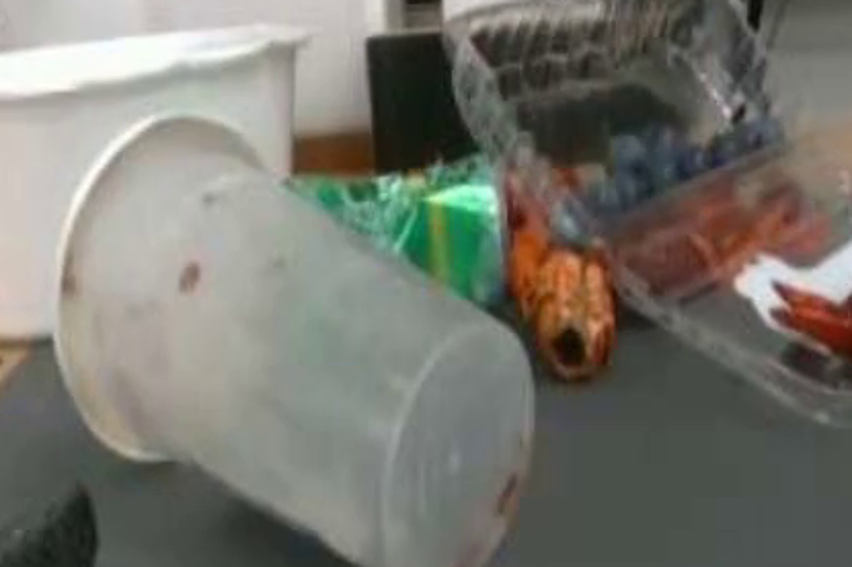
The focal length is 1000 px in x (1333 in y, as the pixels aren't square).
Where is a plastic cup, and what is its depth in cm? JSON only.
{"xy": [247, 344], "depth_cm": 26.5}
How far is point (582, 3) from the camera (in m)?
0.47
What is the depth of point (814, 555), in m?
0.27
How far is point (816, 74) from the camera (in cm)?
267.9
